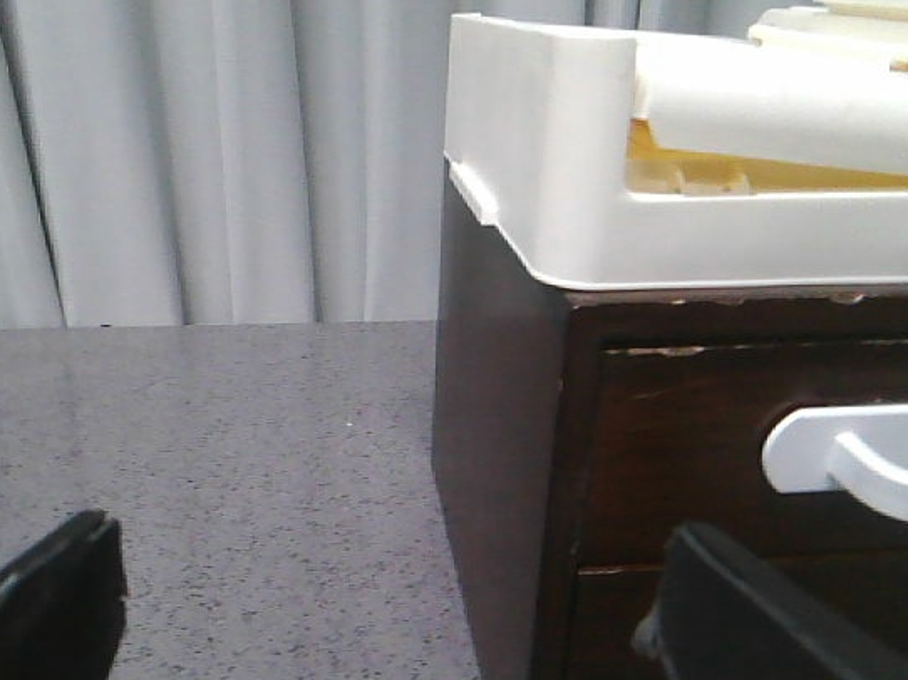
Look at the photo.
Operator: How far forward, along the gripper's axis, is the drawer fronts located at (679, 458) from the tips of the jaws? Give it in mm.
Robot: 134 millimetres or so.
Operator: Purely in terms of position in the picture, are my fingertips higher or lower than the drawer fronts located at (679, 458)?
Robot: In the picture, the fingertips appear lower than the drawer fronts located at (679, 458).
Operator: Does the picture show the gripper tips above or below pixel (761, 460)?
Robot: The gripper tips appear below pixel (761, 460) in the picture.
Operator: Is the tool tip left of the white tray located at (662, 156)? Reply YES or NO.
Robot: YES
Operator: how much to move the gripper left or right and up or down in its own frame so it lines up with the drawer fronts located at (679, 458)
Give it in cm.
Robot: The gripper should go 9.2 centimetres right and 5.5 centimetres down.
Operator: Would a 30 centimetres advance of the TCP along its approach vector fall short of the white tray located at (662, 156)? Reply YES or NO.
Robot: NO
